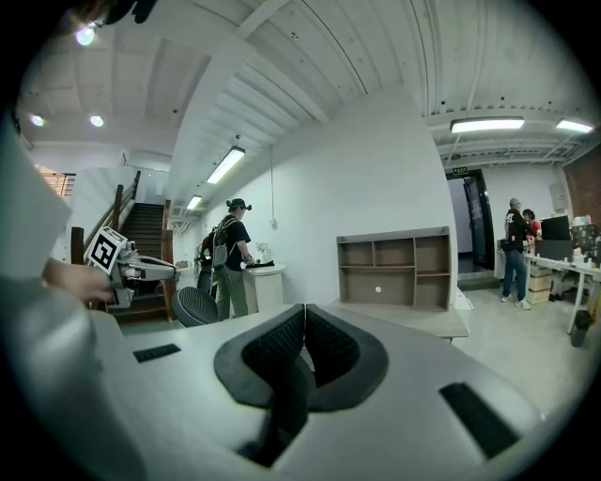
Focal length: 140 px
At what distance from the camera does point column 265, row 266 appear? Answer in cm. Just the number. 167.3
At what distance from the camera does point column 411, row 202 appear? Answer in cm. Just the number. 99.3
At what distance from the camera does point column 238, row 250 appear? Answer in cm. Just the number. 151.3
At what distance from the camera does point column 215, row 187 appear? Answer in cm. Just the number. 350.2
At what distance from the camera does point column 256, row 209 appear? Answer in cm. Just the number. 234.7
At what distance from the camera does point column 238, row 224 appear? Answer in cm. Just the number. 150.8
